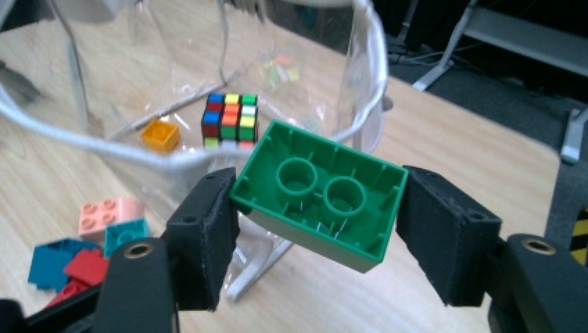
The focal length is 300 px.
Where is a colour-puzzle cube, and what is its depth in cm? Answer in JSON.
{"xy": [229, 122], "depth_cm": 30.7}
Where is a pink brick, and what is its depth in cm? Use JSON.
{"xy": [119, 210], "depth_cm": 27.1}
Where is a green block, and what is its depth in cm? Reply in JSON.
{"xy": [297, 164], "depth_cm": 8.9}
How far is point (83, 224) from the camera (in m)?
0.26
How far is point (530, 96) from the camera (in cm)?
175.3
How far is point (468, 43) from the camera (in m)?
1.84
